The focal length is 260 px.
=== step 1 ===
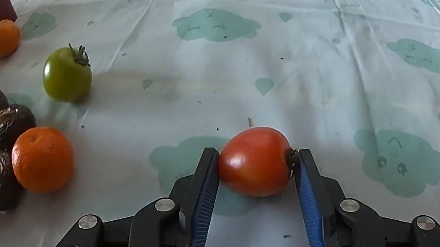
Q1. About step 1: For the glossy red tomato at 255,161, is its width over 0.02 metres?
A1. yes

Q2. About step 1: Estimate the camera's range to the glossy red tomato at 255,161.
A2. 0.103 metres

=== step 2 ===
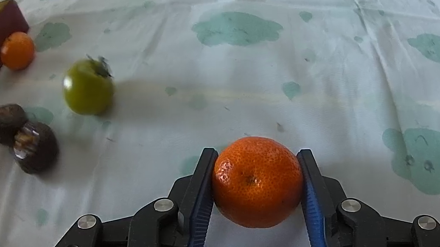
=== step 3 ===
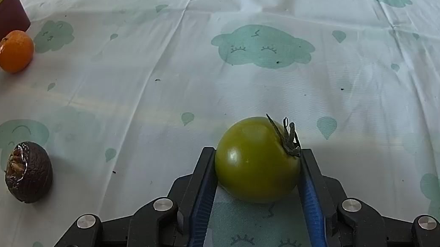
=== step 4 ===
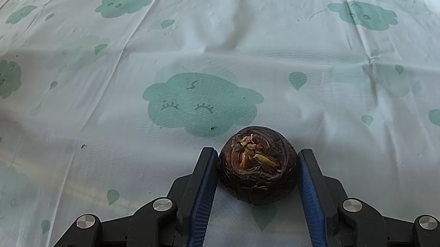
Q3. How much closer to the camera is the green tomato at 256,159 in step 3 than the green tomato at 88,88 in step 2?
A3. 0.039 metres

